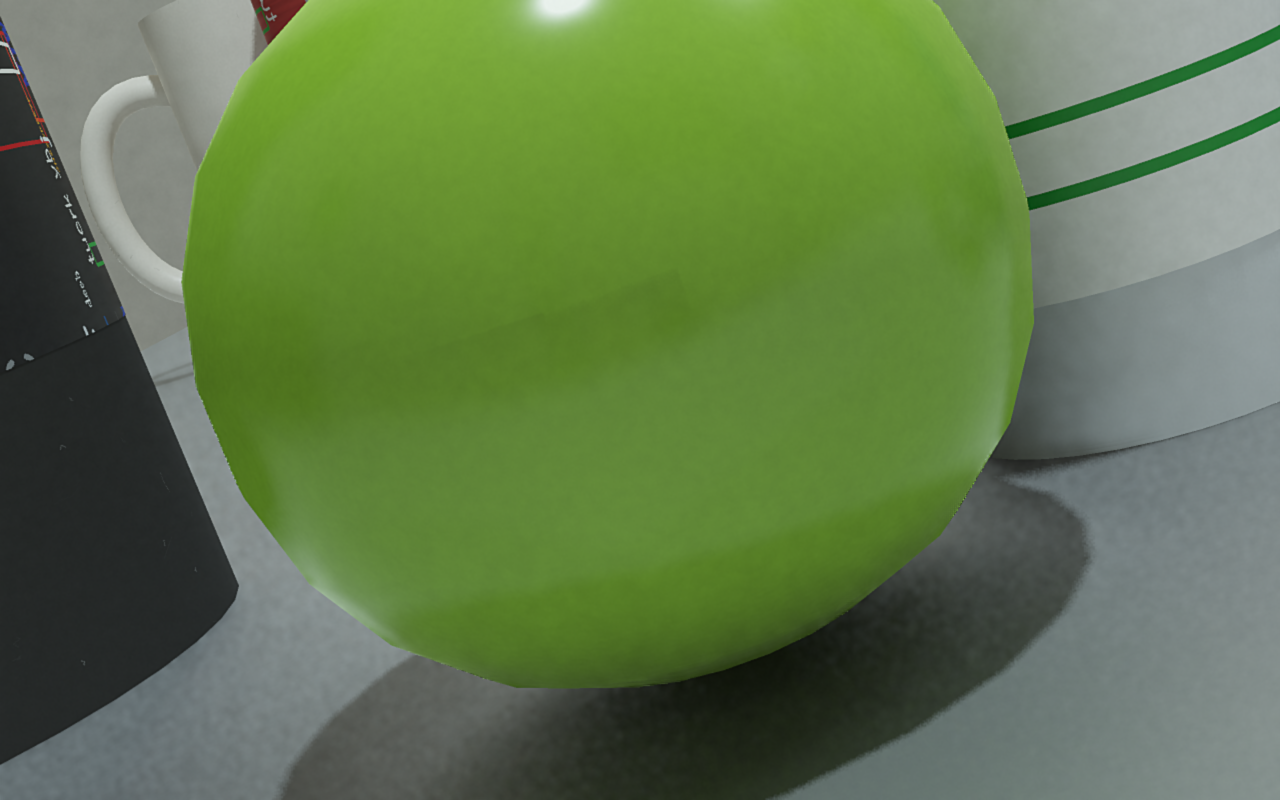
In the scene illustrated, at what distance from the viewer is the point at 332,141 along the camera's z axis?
115 millimetres

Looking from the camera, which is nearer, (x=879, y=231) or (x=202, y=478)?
(x=879, y=231)

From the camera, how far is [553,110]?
11.0cm

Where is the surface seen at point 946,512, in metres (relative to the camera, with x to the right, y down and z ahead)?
(0.024, 0.009, 0.131)

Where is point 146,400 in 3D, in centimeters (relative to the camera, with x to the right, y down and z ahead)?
(-6.4, 0.0, 22.0)

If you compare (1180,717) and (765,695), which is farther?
(765,695)

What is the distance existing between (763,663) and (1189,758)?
0.04 metres

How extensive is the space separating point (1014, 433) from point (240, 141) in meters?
0.08

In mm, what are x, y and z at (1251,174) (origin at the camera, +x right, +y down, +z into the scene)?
(55, -20, 153)

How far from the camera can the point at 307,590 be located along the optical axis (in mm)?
218

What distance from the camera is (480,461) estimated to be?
0.11 metres

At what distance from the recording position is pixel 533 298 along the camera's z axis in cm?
10.9

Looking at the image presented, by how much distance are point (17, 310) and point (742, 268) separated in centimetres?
11.8

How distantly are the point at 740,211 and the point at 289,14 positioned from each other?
0.36 m

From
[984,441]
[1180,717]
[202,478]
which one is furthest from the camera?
[202,478]

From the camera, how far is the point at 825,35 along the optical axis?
0.380 feet

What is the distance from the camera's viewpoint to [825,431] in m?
0.11

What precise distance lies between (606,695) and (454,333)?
4.6cm

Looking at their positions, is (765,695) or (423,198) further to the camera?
(765,695)

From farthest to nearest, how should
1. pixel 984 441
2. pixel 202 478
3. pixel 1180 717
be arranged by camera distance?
pixel 202 478 → pixel 984 441 → pixel 1180 717

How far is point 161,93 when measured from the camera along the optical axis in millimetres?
531

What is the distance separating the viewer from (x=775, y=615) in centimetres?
12.4

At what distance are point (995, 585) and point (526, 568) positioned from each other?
42 mm
